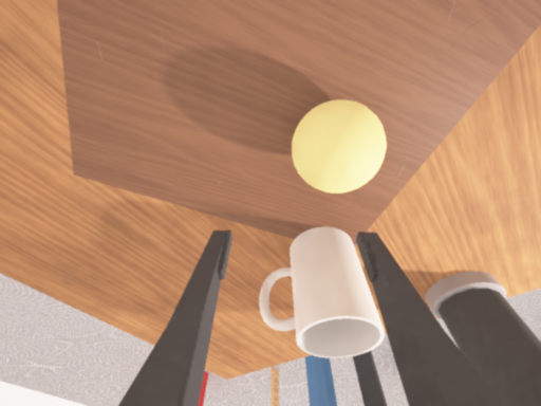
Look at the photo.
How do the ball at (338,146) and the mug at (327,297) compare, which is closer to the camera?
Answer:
ball
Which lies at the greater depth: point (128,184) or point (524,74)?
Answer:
point (128,184)
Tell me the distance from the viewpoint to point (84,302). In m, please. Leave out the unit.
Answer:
0.370
